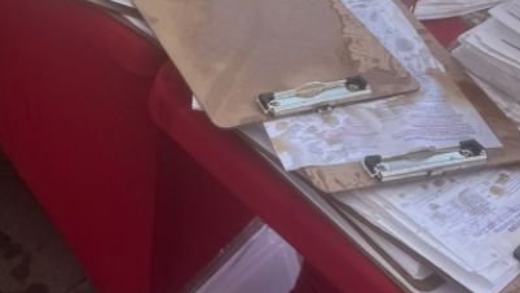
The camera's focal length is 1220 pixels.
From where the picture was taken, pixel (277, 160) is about 123 centimeters away.
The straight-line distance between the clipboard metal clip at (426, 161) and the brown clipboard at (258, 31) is 26 centimeters.
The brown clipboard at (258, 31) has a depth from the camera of 136 centimeters.
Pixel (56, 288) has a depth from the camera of 194 centimeters.
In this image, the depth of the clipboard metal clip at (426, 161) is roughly 121 centimeters.
